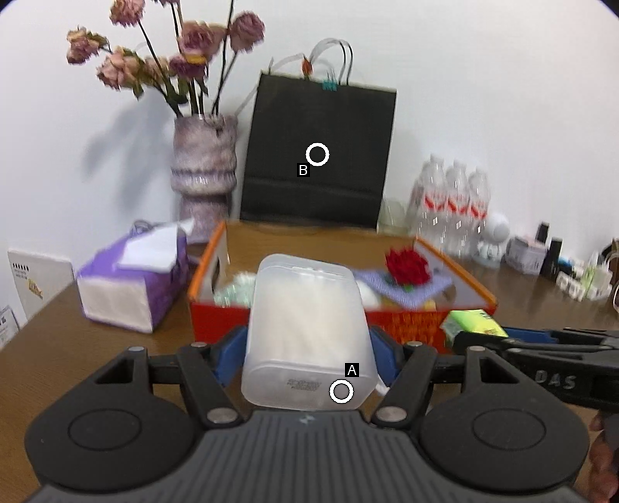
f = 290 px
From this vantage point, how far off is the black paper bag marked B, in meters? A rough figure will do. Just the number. 0.49
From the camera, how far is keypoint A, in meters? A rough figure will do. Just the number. 0.12
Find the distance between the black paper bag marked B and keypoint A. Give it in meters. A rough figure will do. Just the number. 0.44
